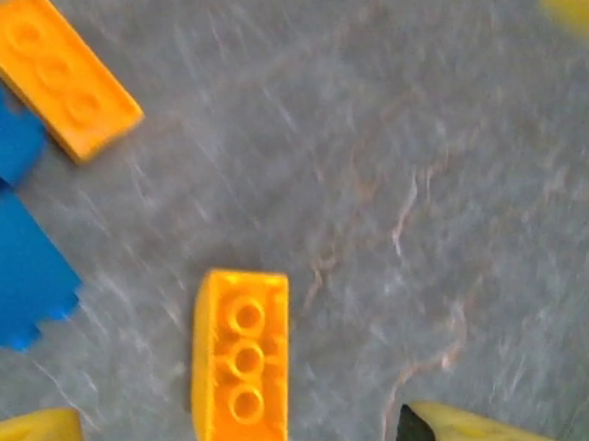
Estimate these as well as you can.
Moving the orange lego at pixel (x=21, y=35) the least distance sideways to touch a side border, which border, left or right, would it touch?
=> Left
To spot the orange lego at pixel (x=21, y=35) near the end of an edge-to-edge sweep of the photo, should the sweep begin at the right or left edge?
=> Right
